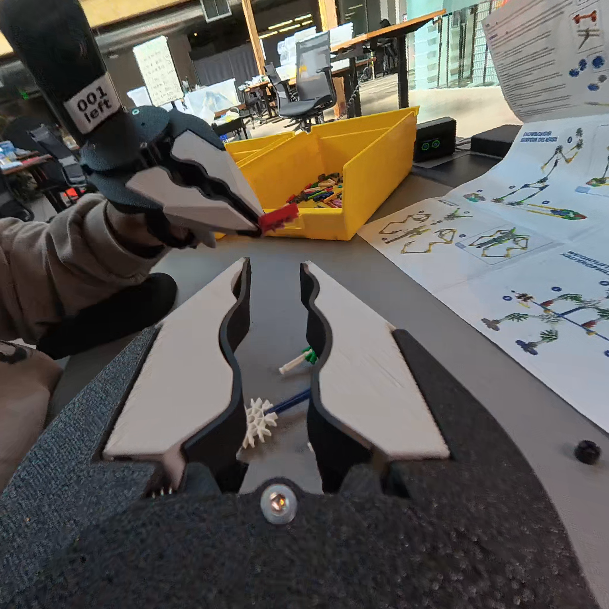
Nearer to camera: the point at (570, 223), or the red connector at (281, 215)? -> the red connector at (281, 215)
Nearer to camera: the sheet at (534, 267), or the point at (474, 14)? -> the sheet at (534, 267)
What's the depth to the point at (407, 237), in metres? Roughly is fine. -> 0.41 metres
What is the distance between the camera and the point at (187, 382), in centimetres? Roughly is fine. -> 8 centimetres
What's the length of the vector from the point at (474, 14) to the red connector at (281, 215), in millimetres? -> 6072 millimetres
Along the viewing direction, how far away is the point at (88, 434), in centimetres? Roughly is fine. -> 6 centimetres
